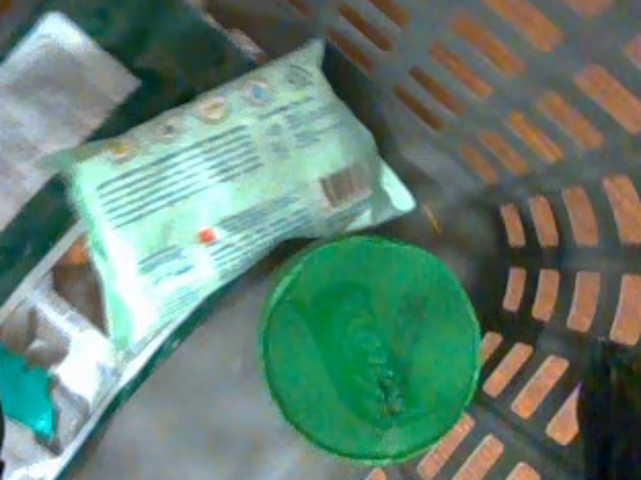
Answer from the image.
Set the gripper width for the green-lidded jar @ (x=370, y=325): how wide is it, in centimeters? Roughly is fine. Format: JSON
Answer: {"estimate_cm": 6}
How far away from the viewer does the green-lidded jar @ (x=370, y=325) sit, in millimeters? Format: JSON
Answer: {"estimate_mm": 194}
